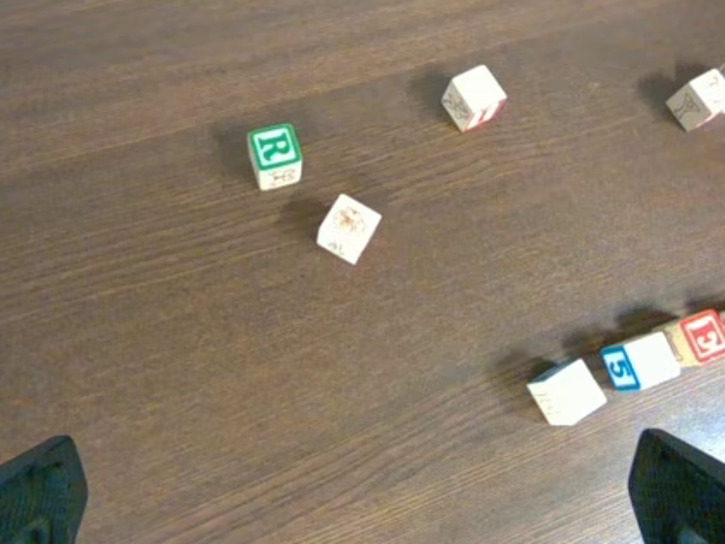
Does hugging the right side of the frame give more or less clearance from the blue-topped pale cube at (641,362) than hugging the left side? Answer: less
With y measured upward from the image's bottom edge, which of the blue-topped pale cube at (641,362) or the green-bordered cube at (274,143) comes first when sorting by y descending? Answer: the green-bordered cube
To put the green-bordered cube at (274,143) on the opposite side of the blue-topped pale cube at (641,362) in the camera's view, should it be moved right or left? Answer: right
